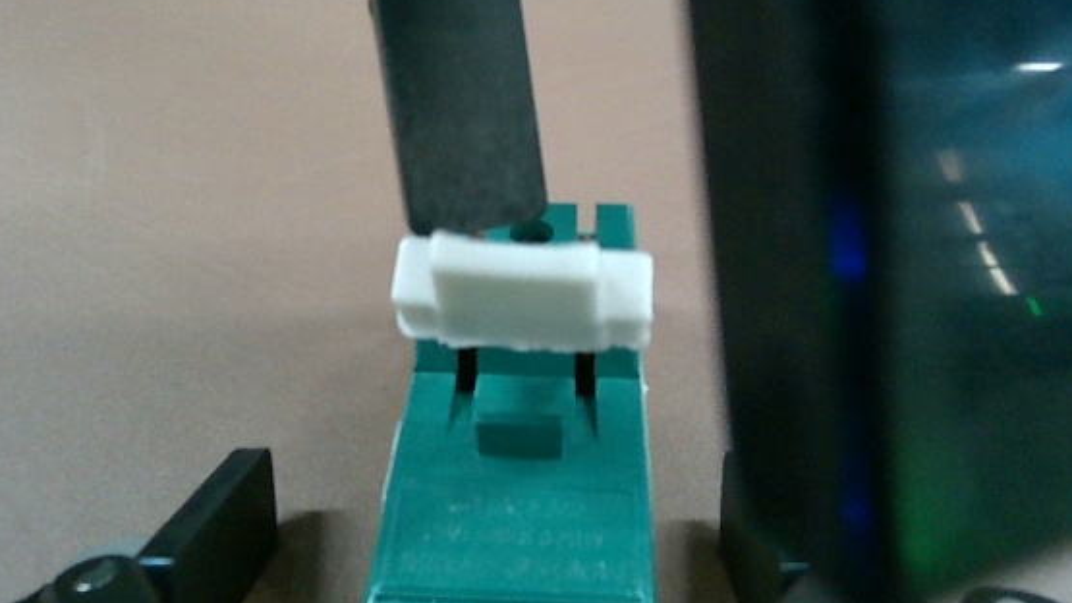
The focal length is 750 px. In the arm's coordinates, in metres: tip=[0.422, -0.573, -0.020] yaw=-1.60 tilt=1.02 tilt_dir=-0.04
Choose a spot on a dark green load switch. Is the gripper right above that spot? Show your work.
Dark green load switch: at (512, 513)
Where the gripper would land: (499, 496)
Gap right in the picture ≈ 0.005 m
Gap up in the picture ≈ -0.028 m
Picture right, in the arm's axes = (cos(yaw), sin(yaw)) = (cos(-1.60), sin(-1.60)) = (-0.029, -1.000)
Picture up, in the arm's axes = (-sin(yaw), cos(yaw)) = (1.000, -0.029)
Move = gap right × picture right + gap up × picture up = 0.005 × (-0.029, -1.000) + (-0.028) × (1.000, -0.029) = (-0.028, -0.004) m
Target = tip + move = (0.422, -0.573) + (-0.028, -0.004) = (0.394, -0.577) m
Length of the move = √((-0.028)² + (-0.004)²) = 0.028 m
Lined up (within 0.02 m)? 0.028 ≥ 0.02, so no
